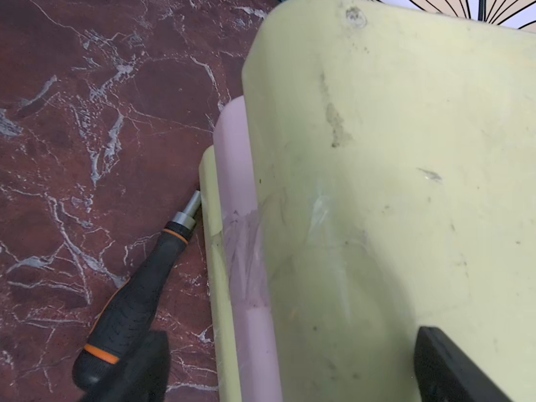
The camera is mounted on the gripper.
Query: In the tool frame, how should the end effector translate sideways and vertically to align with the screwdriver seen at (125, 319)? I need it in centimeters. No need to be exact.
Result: It's 12 centimeters to the left and 12 centimeters down in the gripper's frame.
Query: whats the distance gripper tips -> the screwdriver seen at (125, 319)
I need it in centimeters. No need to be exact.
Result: Close to 19 centimeters.
